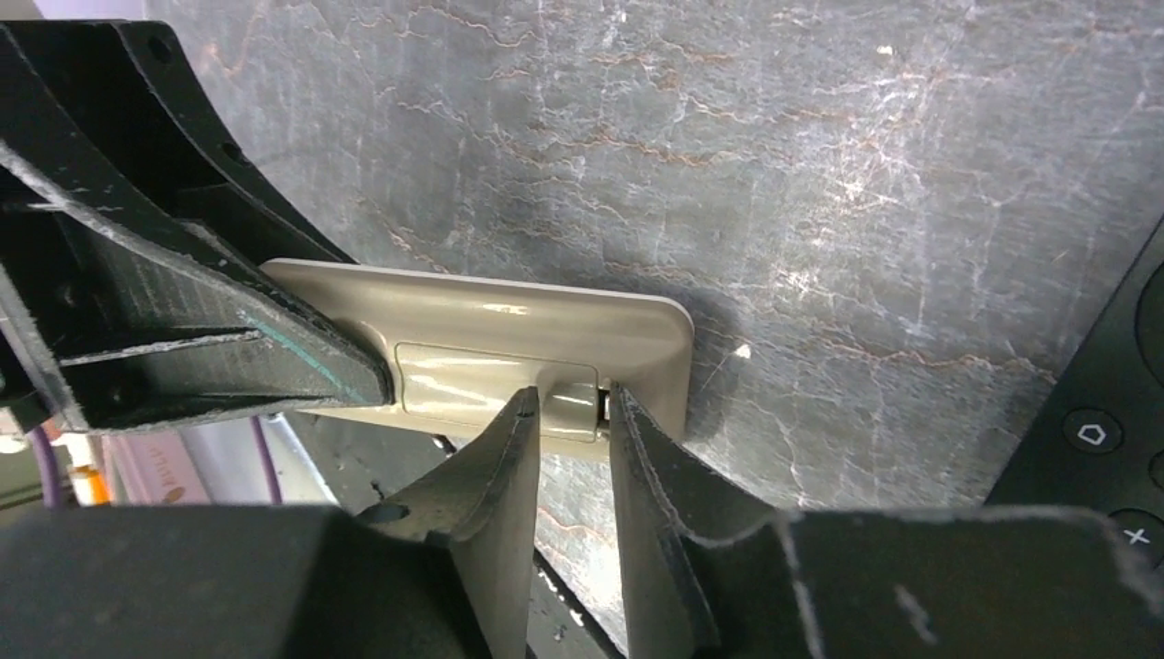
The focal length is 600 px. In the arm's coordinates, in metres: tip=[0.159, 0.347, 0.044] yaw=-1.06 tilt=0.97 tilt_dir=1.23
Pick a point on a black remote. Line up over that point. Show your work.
Black remote: at (1089, 456)
Where the gripper would land: (576, 398)
Error right in the image: about 0.098 m
Error up in the image: about 0.006 m, after correcting for the viewing angle (in raw pixels, the point is below the landing spot)
Image right, in the arm's axes = (cos(yaw), sin(yaw)) = (cos(-1.06), sin(-1.06)) = (0.489, -0.872)
Image up, in the arm's axes = (-sin(yaw), cos(yaw)) = (0.872, 0.489)
Move = error right * image right + error up * image up = 0.098 * (0.489, -0.872) + 0.006 * (0.872, 0.489) = (0.053, -0.083) m
New position = tip + move = (0.159, 0.347) + (0.053, -0.083) = (0.212, 0.264) m
Distance to move = sqrt(0.053^2 + (-0.083)^2) = 0.098 m
Lined up before moving (within 0.02 m)? 0.098 >= 0.02, so no
